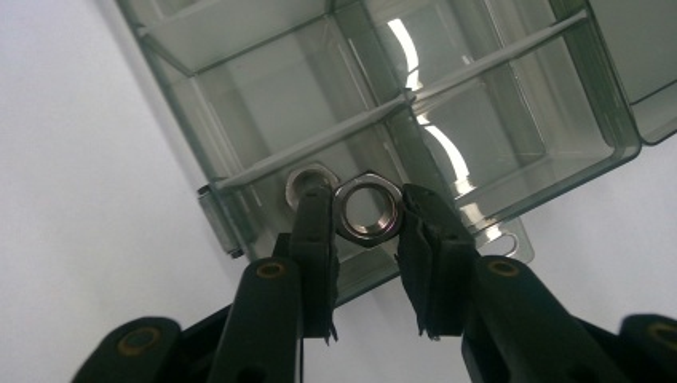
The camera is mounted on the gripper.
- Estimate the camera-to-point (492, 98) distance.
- Approximately 148 mm.
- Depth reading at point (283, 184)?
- It's 142 mm away.
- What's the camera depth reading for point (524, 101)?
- Point (524, 101) sits about 149 mm away.
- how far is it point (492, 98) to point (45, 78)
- Estimated: 181 mm.
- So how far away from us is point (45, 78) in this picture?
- The depth is 134 mm.
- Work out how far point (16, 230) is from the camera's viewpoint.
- 137 mm from the camera.
